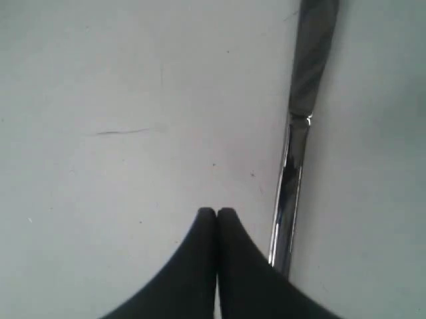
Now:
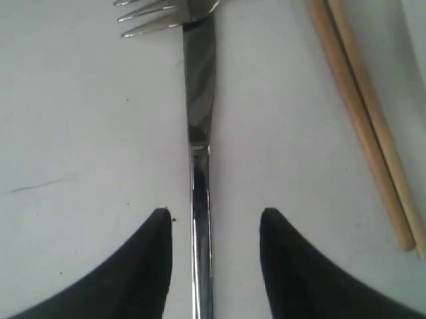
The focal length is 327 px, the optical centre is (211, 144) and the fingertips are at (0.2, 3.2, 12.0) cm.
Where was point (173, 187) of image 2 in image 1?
[263, 156]
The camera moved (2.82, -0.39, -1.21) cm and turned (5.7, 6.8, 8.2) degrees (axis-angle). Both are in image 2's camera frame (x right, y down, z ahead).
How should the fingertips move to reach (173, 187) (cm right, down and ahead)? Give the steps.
Same point in image 1: (263, 156)
Lens distortion: small
With the camera's turn undone = (263, 156) rotated by (-5.7, -6.8, -8.2) degrees = (228, 184)
Parallax in x = 228 - 173 = 55 px
Pixels from centre = 228 - 211 = 17 px
Depth = (focal length · move right - pixels from centre · move ahead) / parallax = (327 · 2.82 - 17 · (-1.21)) / 55 = (922.14 - (-20.57)) / 55 = 942.71 / 55 = 17.1 cm
Right of the camera = (x - centre x) · depth / focal length = (173 - 211) · 17.1 / 327 = -2.0 cm
Down from the camera = (y - centre y) · depth / focal length = (187 - 144) · 17.1 / 327 = 2.2 cm
From the fingertips = (right, down, depth) - fingertips = (-2.0, 2.2, 17.1) - (0.2, 3.2, 12.0) = (-2.2, -1.0, 5.1) cm
If I closed now, would that point be between the fingertips? no
